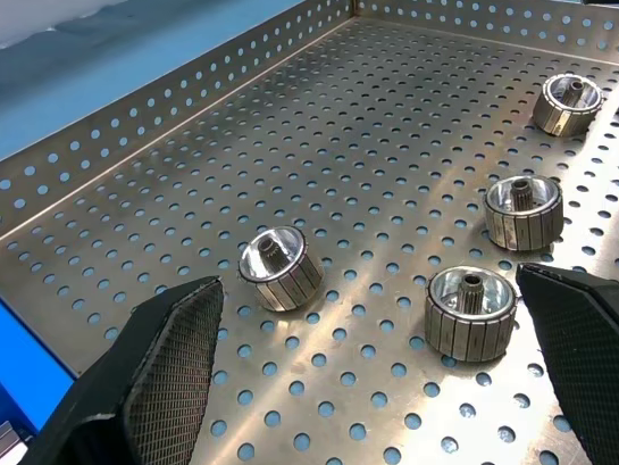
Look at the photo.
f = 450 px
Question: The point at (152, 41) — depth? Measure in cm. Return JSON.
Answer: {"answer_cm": 45.7}

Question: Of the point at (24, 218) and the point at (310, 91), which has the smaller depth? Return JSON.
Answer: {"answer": "point at (24, 218)"}

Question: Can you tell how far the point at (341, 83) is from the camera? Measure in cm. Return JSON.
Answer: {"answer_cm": 36.3}

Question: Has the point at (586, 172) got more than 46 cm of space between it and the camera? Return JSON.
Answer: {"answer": false}

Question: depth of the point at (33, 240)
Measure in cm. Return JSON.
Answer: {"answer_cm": 27.6}

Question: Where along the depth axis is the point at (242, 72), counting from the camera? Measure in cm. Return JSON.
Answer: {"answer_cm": 37.7}

